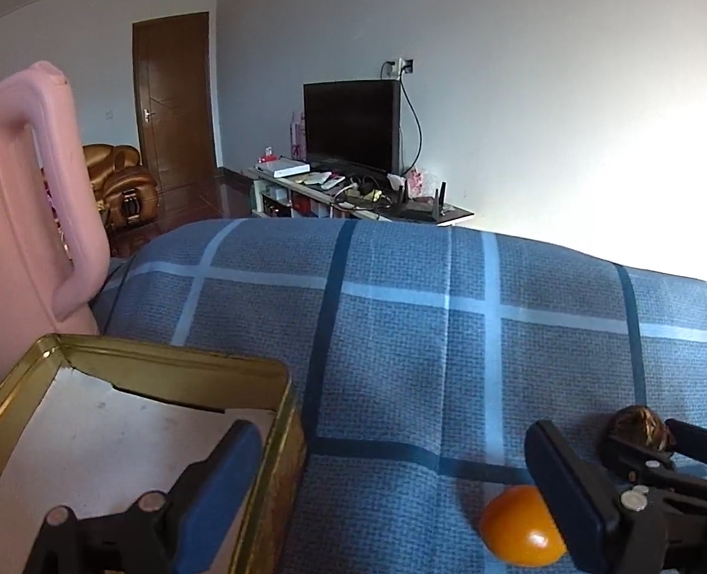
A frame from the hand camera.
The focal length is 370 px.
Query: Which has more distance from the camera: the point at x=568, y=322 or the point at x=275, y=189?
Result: The point at x=275, y=189.
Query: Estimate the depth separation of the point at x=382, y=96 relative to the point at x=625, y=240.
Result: Roughly 48.1cm.
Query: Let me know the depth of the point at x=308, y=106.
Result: Roughly 192.8cm.
